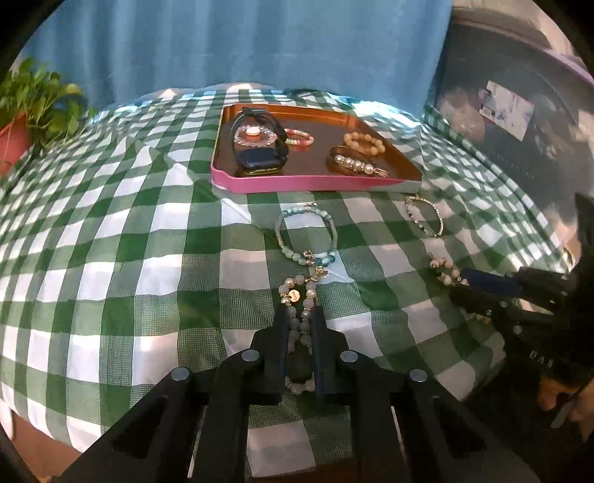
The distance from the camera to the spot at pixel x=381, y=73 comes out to 43.0cm.
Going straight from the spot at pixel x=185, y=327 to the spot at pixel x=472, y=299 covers 19.4cm.
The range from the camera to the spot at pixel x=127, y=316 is 10.9cm.
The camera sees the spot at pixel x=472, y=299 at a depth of 13.0cm.
